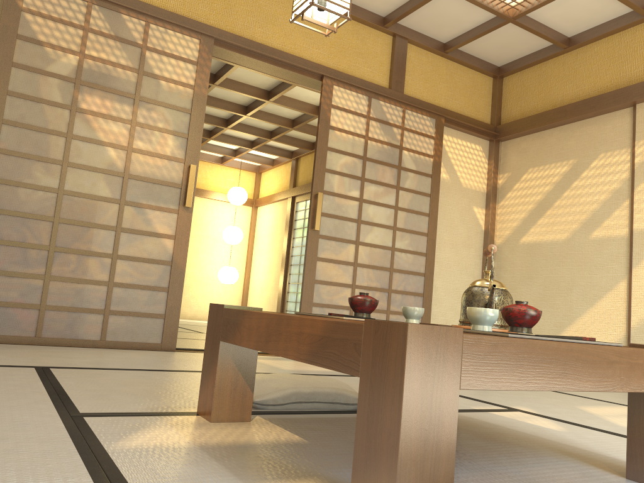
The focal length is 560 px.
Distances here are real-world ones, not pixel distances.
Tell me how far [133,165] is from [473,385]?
3207 mm

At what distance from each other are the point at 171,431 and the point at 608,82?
15.1 feet

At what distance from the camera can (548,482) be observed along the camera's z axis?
1343 mm

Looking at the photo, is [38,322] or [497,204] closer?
[38,322]

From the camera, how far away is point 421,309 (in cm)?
183

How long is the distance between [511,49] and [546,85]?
0.48 metres

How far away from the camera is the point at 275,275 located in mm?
9596

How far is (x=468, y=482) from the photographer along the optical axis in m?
1.28

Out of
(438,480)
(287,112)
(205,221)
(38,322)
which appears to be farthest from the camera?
(205,221)

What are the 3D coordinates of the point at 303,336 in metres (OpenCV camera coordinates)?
(-0.04, 0.21, 1.25)

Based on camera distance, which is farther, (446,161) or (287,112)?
(287,112)

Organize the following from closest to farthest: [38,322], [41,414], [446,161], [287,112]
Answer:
[41,414] → [38,322] → [446,161] → [287,112]

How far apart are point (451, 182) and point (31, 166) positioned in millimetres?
3580

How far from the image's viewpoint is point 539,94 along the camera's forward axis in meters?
5.27

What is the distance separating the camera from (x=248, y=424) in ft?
5.49

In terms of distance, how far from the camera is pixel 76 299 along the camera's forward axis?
350 cm

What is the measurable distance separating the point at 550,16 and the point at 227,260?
7.14 metres

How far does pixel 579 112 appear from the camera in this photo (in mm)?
4787

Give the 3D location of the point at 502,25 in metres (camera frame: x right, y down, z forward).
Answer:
(1.54, -1.83, 4.74)

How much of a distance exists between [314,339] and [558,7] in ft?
14.5

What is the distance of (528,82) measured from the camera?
5.41 meters

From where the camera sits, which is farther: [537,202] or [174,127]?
[537,202]

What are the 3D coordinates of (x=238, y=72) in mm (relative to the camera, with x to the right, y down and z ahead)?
(-980, -1977, 6507)
